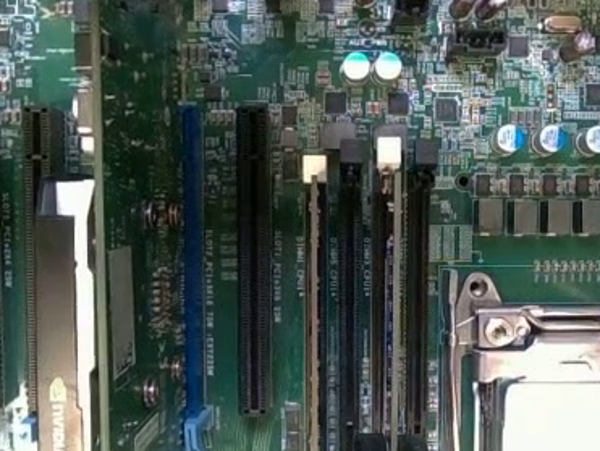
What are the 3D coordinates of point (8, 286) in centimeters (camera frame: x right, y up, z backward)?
(-8.7, -1.9, -19.5)

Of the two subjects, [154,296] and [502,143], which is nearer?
[154,296]

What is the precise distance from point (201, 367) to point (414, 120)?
0.323ft

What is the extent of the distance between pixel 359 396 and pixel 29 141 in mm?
121

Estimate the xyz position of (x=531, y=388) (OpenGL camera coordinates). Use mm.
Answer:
(69, -49, -184)

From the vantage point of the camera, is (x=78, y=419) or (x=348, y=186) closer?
(x=78, y=419)

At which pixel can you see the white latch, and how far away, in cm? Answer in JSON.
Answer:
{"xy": [390, 154], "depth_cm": 17.3}

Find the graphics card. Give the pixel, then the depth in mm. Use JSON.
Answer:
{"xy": [65, 382], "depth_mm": 124}

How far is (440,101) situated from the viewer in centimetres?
19.1

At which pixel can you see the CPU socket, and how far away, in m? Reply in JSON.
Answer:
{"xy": [570, 422], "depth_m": 0.183}

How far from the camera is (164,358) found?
0.533 feet

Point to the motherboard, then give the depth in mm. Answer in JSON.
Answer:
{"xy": [586, 76], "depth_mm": 190}

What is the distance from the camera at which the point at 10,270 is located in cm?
19.5

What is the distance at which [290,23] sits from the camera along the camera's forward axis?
0.193m

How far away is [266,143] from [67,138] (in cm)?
5.9

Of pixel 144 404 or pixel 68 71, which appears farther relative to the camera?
pixel 68 71

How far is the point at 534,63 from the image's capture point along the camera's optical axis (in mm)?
191

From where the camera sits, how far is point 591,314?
18.6 cm

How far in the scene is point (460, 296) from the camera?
0.622 ft

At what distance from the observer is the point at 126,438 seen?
133mm

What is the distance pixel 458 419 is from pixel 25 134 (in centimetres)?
15.3
